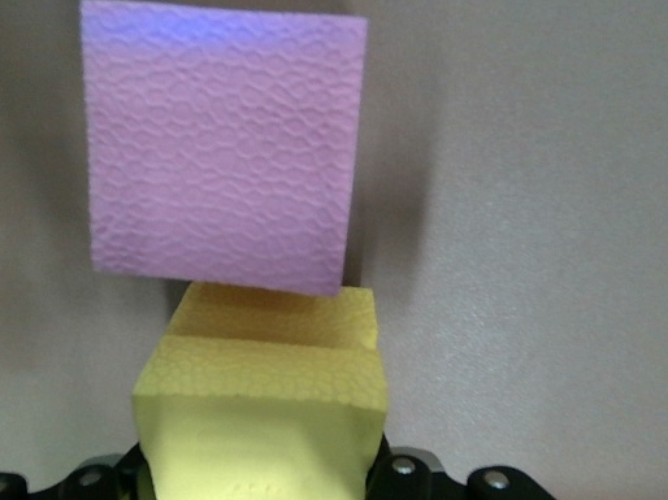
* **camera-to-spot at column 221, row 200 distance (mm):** 107
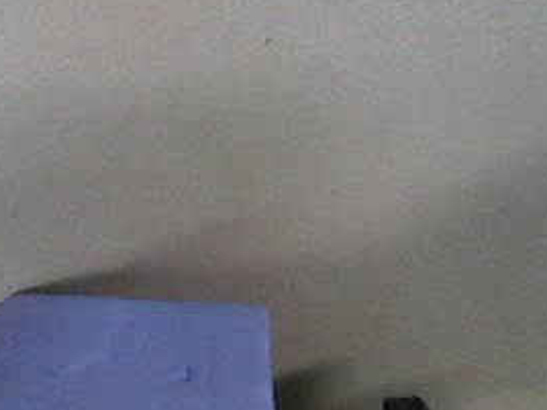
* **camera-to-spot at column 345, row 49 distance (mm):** 165
